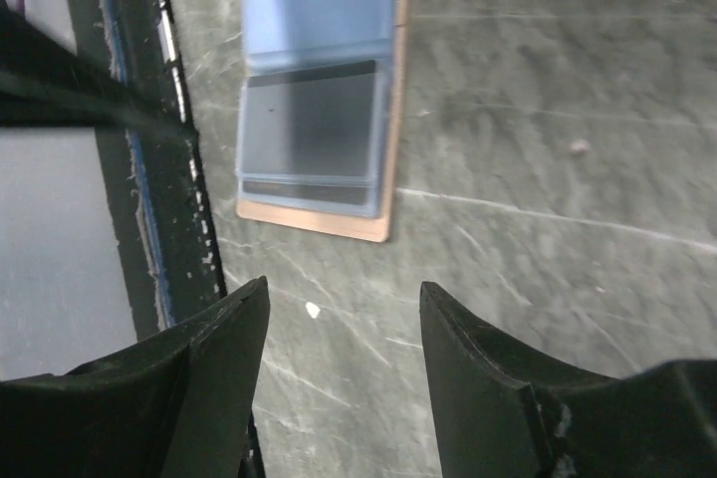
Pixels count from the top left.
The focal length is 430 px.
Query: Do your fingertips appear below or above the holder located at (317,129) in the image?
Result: Below.
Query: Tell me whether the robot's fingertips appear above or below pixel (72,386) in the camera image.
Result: Above.
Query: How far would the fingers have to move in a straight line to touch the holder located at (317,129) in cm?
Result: ~11.5 centimeters.
